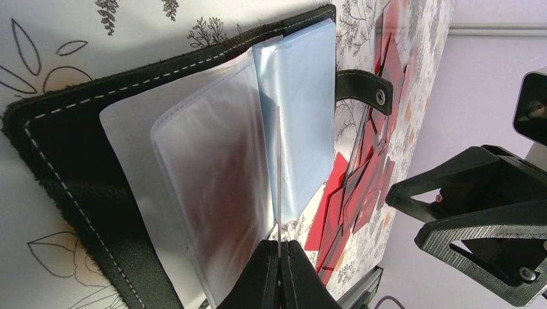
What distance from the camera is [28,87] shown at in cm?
5.8

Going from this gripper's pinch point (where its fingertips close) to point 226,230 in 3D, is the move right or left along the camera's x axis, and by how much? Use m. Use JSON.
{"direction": "left", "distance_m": 0.022}

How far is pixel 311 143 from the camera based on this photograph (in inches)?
6.08

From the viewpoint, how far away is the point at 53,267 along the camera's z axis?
0.071 m

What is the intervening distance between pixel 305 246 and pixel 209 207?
14.1 cm

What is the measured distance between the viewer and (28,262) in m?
0.066

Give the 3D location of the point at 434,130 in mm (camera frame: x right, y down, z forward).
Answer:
(452, -66, 785)

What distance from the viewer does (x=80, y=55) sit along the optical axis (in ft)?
0.211

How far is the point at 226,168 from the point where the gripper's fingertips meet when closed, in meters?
0.036

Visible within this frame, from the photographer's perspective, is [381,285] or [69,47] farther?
[381,285]

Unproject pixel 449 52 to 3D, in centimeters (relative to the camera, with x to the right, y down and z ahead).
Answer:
(50.8, -29.5, 80.5)

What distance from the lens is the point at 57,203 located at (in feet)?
0.220

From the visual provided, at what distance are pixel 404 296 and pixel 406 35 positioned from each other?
27.76 inches

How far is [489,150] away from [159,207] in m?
0.221

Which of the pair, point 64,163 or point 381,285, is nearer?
point 64,163

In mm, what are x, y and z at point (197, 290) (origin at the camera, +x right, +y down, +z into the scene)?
(-31, 55, 111)

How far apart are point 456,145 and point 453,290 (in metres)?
0.375

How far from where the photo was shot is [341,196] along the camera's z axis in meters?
0.265

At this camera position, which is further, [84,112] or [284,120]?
[284,120]

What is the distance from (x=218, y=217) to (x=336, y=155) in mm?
146

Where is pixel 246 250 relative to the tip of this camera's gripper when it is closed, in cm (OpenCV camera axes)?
(-1.5, 1.1, 3.5)

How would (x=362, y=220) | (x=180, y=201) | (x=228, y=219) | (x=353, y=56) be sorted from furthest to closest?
(x=362, y=220) > (x=353, y=56) > (x=228, y=219) > (x=180, y=201)

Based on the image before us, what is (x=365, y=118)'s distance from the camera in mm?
268

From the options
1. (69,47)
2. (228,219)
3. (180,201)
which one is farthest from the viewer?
(228,219)

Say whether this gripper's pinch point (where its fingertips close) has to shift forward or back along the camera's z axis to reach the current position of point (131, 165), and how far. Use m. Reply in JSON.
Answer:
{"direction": "back", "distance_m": 0.019}

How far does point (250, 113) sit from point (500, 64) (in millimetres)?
904

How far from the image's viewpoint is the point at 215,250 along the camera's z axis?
0.360 feet
